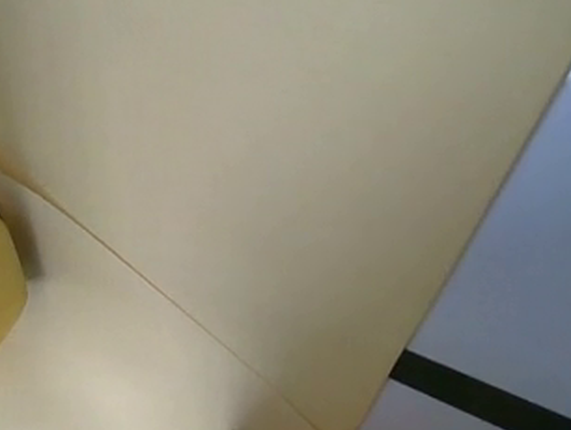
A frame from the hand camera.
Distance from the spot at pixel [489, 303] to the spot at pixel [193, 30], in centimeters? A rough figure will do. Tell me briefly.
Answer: ~4 centimeters
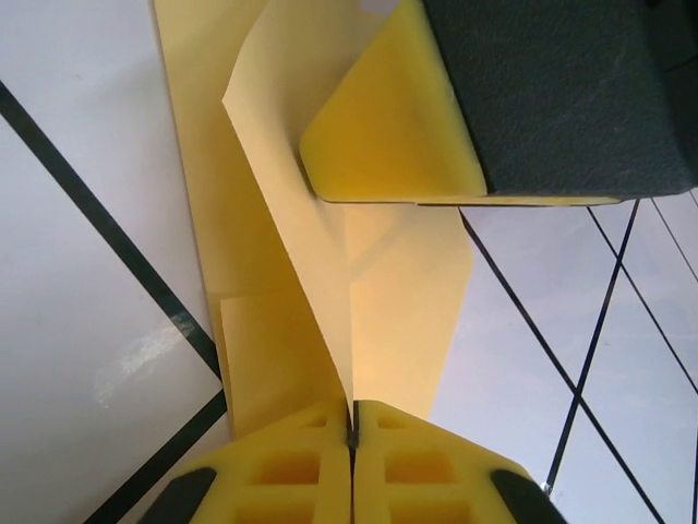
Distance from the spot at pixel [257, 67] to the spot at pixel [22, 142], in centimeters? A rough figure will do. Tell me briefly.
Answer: ~5 centimeters
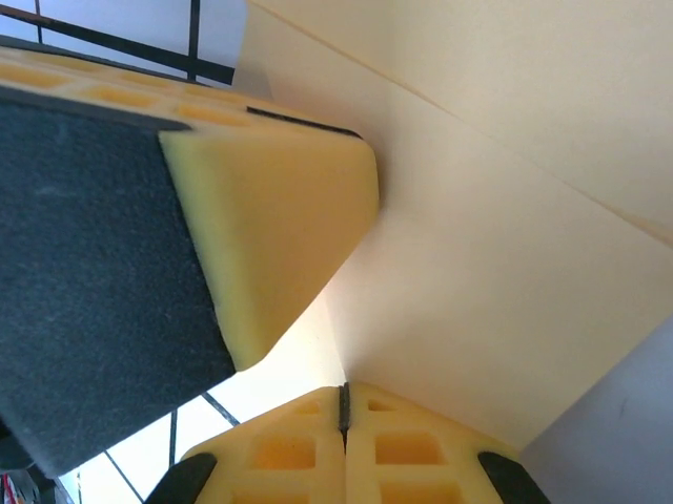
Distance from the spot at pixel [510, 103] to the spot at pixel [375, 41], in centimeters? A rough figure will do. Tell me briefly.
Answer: ~3 centimeters
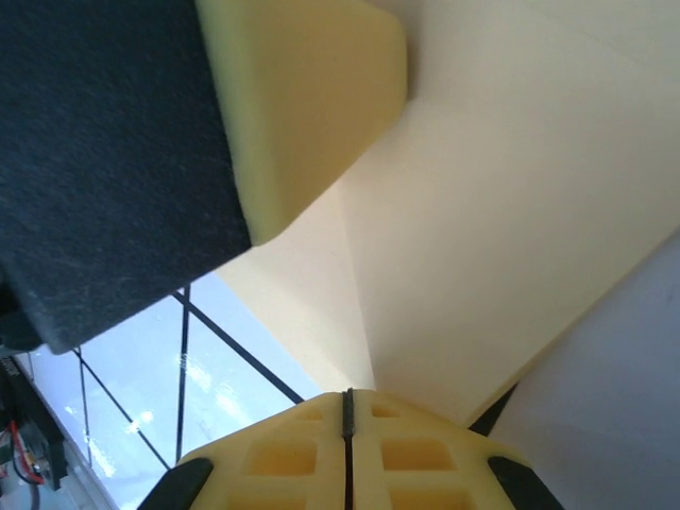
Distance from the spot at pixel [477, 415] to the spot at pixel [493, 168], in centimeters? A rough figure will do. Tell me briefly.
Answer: ~5 centimeters
